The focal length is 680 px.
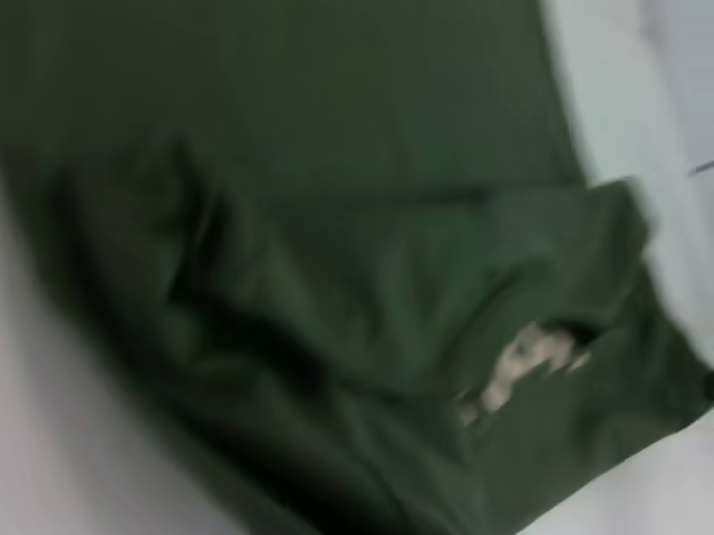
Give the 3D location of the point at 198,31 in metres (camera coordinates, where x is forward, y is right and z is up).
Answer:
(0.298, -0.066, 0.105)

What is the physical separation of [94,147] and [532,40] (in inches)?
16.69

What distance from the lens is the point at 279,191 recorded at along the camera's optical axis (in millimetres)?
305

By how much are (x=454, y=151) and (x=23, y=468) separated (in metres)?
0.308

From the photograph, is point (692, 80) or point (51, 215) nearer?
point (51, 215)

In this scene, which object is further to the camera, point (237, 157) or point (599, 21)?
point (599, 21)

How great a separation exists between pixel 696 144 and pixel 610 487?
1.952ft

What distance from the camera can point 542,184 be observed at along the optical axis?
0.502 meters

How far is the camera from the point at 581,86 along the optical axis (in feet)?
2.075

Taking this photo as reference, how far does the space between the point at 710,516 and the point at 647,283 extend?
198mm

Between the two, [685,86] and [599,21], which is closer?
[599,21]

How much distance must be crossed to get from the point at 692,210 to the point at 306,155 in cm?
61.6

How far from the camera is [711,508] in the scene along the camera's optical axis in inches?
21.97

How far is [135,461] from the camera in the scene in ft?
0.726

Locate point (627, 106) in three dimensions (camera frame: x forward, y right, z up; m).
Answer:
(0.716, 0.290, 0.173)

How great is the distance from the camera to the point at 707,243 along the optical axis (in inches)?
30.96

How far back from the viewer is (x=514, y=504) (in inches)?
14.47

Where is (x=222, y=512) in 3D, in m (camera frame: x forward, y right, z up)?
(0.238, -0.044, -0.084)

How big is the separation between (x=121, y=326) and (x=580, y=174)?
0.433 meters

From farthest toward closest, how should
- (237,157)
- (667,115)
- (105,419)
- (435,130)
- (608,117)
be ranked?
(667,115)
(608,117)
(435,130)
(237,157)
(105,419)

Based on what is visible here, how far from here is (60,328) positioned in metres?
0.218

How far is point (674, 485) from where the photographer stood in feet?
1.704

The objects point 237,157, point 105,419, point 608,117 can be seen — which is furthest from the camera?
point 608,117
